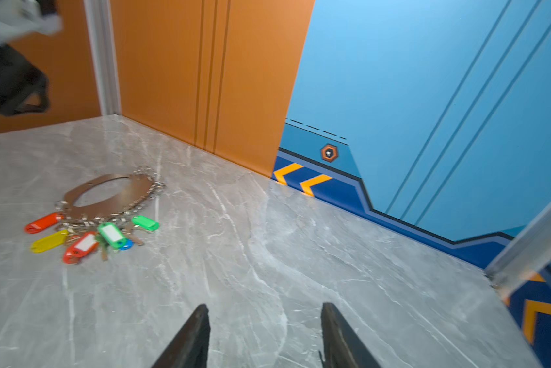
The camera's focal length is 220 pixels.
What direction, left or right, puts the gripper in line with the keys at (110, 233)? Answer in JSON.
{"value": "left"}
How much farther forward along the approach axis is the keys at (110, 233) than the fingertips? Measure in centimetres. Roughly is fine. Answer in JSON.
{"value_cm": 22}
